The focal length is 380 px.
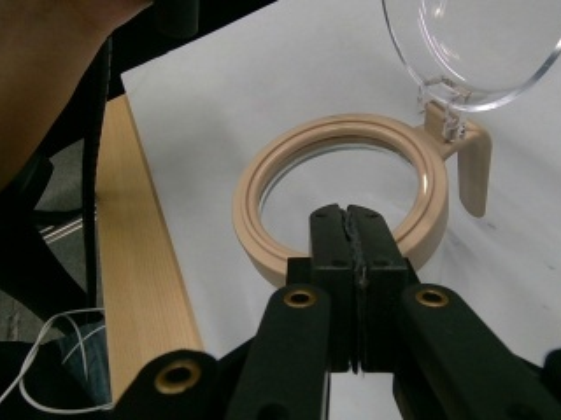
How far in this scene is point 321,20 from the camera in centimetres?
40.2

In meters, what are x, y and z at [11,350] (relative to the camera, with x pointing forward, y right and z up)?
(0.287, -0.191, -0.101)

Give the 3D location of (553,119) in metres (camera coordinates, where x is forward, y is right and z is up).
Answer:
(0.240, 0.183, 0.061)

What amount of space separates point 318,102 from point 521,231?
18.7 cm

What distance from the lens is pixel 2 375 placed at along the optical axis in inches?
10.44

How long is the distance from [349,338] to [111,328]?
232 millimetres

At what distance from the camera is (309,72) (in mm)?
349

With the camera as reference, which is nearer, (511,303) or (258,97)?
(511,303)

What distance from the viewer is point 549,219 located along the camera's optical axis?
20.1 centimetres

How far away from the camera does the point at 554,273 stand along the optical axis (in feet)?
0.60

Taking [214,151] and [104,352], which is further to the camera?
[214,151]

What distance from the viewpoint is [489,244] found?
203mm

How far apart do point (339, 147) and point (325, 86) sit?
0.19 meters

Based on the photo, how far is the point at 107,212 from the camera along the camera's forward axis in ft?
1.10

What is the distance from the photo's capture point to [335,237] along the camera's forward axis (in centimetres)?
9.1

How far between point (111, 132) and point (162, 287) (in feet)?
0.69

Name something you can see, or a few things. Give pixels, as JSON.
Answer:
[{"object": "beige ring collar", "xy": [258, 186]}]

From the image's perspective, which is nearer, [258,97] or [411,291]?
[411,291]
